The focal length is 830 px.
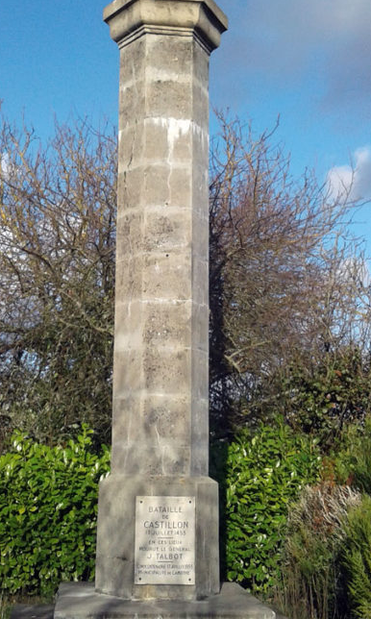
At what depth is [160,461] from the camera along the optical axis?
656 centimetres

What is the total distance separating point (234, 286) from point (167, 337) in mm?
5626

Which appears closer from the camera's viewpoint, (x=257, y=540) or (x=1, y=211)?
(x=257, y=540)

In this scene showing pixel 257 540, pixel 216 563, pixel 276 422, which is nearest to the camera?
pixel 216 563

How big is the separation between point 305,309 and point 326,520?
5.69 metres

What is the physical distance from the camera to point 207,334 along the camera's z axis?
7029 mm

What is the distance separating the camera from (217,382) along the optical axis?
12.2 metres

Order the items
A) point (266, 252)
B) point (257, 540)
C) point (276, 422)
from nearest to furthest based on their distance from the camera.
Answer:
point (257, 540) → point (276, 422) → point (266, 252)

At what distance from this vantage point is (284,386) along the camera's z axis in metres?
11.2

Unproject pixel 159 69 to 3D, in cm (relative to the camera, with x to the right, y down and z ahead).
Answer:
(-23, -206, 698)

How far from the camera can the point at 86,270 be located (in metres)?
11.3

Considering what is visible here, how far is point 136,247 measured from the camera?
6844 millimetres

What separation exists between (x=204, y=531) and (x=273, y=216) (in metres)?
7.28

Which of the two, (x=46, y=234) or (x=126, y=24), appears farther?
(x=46, y=234)

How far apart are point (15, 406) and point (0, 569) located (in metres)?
3.47

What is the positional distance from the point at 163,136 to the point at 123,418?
238cm

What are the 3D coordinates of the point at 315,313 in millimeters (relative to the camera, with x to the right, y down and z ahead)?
(2010, 63, 12796)

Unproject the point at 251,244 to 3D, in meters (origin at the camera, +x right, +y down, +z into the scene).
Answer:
(0.99, -0.98, 12.44)

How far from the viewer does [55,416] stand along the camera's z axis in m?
11.2

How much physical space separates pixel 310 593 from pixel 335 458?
6.64ft

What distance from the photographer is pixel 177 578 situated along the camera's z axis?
6.40m

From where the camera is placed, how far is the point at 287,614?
302 inches

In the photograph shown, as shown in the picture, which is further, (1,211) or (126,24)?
(1,211)
